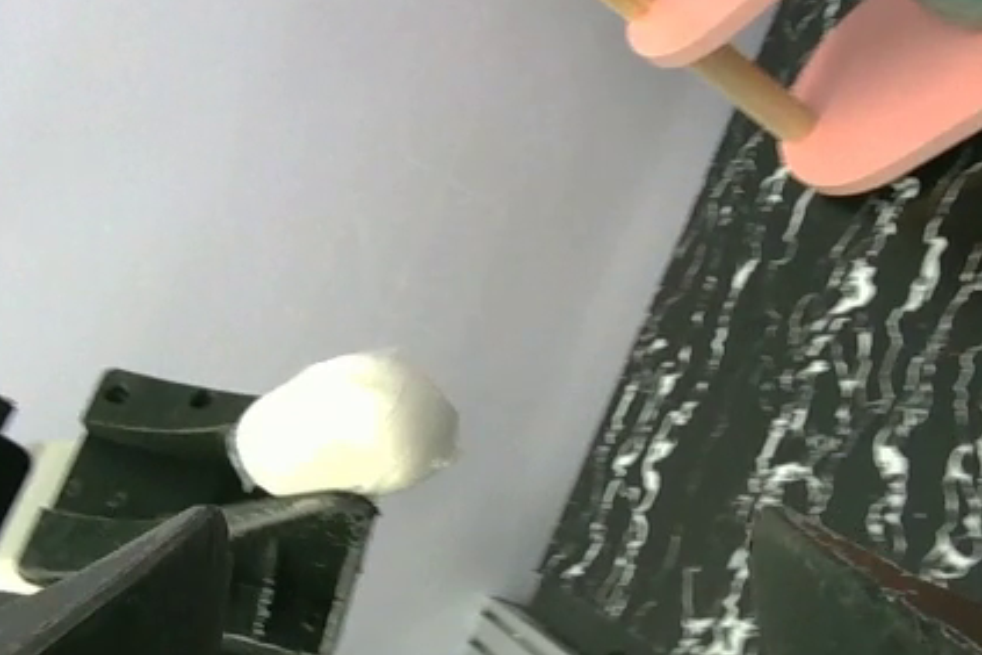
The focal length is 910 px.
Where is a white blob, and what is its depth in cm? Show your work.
Location: (358, 423)
Edges: (344, 356), (344, 491)
Span in pixels = 491 - 356 = 135 px
Physical span ≈ 3.4 cm
Distance from the camera = focal length · physical span / span in pixels = 910 · 3.4 / 135 = 22.9 cm
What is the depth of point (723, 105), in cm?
86.8
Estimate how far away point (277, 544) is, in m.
0.249
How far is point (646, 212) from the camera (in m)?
0.870
